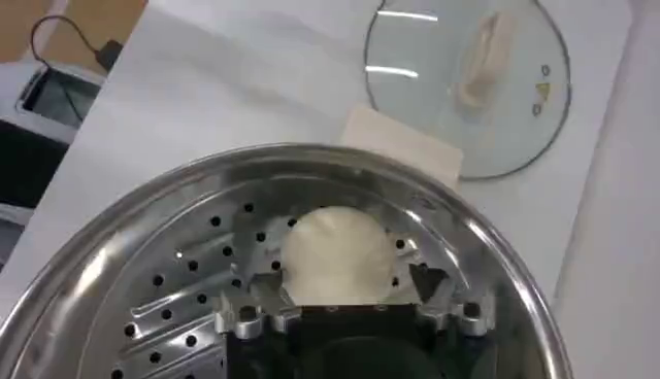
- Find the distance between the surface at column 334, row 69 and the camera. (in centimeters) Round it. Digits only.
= 42
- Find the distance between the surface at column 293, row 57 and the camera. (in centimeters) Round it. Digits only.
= 42
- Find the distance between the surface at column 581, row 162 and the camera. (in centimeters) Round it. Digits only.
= 44
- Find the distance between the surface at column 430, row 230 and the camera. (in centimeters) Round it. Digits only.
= 22
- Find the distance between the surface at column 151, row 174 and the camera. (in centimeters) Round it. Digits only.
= 38
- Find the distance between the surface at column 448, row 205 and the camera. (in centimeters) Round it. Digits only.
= 19
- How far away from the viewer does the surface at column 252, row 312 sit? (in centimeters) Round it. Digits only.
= 13
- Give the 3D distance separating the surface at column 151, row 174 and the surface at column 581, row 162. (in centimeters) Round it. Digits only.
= 54
